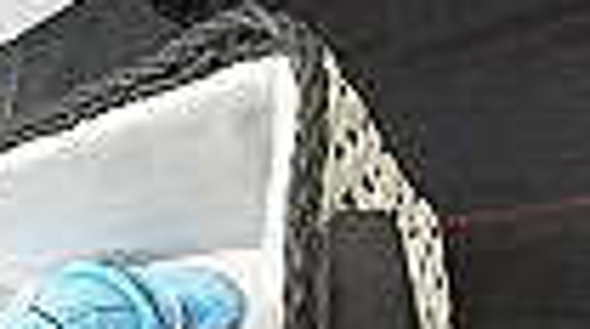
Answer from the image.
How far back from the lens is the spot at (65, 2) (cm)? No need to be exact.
Approx. 172 cm
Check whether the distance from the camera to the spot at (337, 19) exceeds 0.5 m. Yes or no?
Yes
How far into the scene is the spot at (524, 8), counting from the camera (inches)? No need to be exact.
Approx. 40 in
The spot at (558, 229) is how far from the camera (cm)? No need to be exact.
Approx. 83 cm
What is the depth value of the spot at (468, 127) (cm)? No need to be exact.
Approx. 96 cm
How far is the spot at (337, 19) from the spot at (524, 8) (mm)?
Approx. 383 mm
